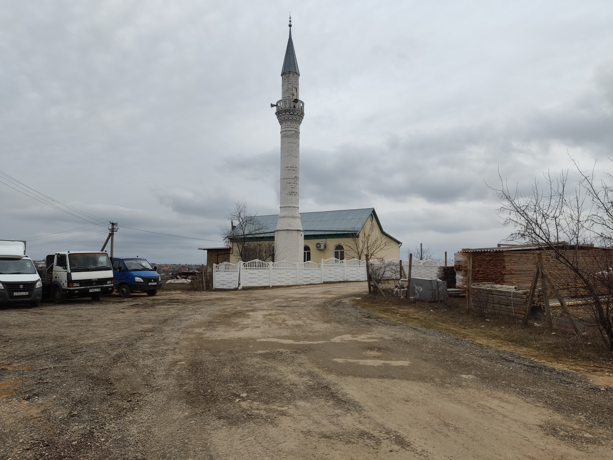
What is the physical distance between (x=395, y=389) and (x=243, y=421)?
2124 millimetres

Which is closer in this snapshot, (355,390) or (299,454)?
(299,454)

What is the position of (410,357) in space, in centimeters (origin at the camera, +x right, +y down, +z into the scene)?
(181, 221, 702)

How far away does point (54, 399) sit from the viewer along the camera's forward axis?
4.83 m

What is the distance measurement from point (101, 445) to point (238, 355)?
3.46m

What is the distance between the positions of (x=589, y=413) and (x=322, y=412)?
9.81 ft

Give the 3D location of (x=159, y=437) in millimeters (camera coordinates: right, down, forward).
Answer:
(-1393, 1960, 3842)

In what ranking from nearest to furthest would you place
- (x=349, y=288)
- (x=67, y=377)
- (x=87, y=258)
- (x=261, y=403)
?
(x=261, y=403), (x=67, y=377), (x=87, y=258), (x=349, y=288)

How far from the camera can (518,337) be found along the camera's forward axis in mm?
8711

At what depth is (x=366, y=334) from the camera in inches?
356

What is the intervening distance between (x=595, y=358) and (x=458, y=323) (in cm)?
384

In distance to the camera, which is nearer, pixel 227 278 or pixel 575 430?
pixel 575 430

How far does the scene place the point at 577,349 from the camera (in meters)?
7.48

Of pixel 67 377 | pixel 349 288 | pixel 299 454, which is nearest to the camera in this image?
pixel 299 454

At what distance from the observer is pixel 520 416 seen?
14.4 feet

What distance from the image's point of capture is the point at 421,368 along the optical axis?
6348mm

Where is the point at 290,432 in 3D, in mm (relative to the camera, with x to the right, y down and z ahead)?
(-152, 1958, 3916)

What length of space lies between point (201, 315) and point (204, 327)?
241cm

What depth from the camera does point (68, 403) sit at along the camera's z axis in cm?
470

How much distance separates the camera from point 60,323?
35.6 feet

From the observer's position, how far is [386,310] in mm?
13188

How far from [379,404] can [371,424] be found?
613 mm

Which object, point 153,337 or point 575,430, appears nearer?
point 575,430
